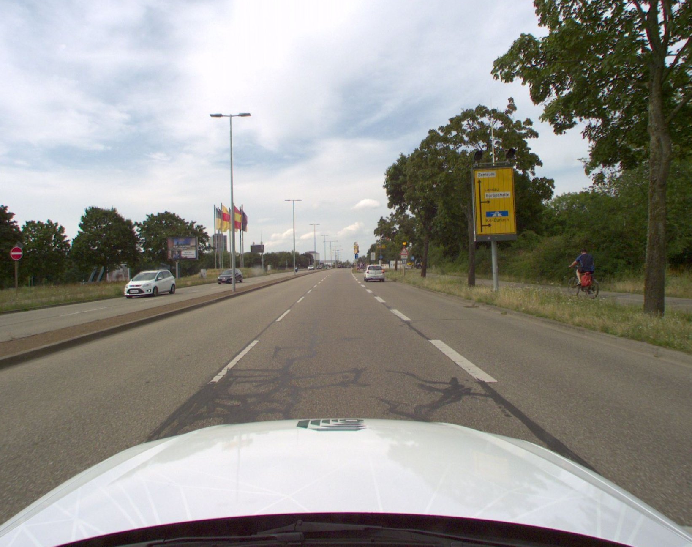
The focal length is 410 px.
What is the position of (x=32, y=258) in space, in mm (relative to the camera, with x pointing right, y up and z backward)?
(-50718, 2379, -63470)

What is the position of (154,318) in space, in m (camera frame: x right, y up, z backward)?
(-5.53, -1.26, -11.54)

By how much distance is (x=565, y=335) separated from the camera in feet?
30.1

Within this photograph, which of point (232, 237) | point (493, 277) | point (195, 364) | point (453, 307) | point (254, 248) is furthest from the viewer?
point (254, 248)

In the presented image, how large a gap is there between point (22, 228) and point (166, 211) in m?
22.8

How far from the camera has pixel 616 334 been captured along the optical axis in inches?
329

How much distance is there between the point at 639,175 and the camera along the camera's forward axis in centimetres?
1943

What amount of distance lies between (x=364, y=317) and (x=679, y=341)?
285 inches

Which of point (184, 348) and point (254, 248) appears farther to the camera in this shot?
point (254, 248)

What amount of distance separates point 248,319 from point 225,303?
5.72m

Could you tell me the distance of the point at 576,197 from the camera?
7223cm

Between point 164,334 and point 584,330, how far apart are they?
9383mm

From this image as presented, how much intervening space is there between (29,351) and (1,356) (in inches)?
14.7

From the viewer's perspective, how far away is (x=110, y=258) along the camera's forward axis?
70.7 metres

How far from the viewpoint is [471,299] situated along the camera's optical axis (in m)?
17.0

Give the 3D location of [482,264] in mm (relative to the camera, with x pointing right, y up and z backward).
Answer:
(11900, 784, -36930)

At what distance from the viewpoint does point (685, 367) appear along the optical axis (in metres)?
6.28

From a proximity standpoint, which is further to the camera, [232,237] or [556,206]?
[556,206]

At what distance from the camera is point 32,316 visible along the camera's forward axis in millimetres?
15449

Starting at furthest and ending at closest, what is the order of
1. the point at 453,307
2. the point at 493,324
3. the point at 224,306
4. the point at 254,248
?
the point at 254,248 → the point at 224,306 → the point at 453,307 → the point at 493,324

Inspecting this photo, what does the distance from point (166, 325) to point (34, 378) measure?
209 inches

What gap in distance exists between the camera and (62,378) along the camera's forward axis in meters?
5.70

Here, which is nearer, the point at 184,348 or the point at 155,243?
the point at 184,348
